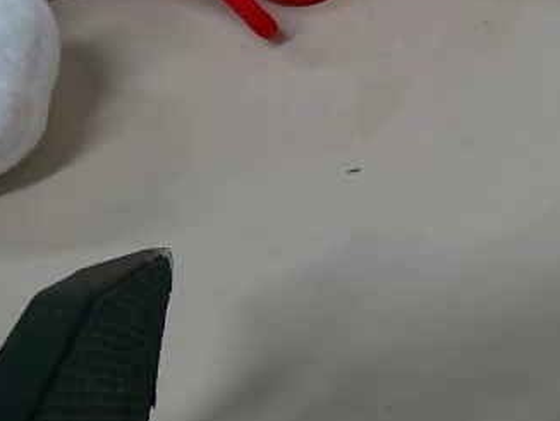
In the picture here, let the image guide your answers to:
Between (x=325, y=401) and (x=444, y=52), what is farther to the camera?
(x=444, y=52)

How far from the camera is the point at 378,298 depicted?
0.14 meters

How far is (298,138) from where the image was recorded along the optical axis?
0.16 m

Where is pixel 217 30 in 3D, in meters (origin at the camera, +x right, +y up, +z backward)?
(-0.017, 0.050, -0.188)

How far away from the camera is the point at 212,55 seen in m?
0.18

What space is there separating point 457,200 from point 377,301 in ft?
0.10

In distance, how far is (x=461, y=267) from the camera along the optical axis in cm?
13.5

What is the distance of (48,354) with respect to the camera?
69 millimetres

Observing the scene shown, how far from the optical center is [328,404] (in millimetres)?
125

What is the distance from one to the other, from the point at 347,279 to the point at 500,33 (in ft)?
0.26

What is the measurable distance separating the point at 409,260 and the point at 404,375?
2.5cm

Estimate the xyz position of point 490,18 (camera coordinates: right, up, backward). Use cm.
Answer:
(5.6, 5.1, -17.3)

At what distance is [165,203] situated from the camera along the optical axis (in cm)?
16.1

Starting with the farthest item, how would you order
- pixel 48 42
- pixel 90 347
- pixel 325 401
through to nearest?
pixel 48 42
pixel 325 401
pixel 90 347

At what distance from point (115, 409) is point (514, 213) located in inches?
3.67

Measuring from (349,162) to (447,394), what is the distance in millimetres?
59

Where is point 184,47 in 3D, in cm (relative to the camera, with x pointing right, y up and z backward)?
(-2.6, 4.4, -18.6)

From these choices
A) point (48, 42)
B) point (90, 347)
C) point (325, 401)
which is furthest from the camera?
point (48, 42)

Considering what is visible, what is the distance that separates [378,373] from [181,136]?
0.257 feet

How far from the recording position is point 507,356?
0.396ft

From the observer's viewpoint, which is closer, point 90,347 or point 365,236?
point 90,347

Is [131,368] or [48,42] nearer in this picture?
[131,368]

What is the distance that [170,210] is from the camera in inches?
6.26
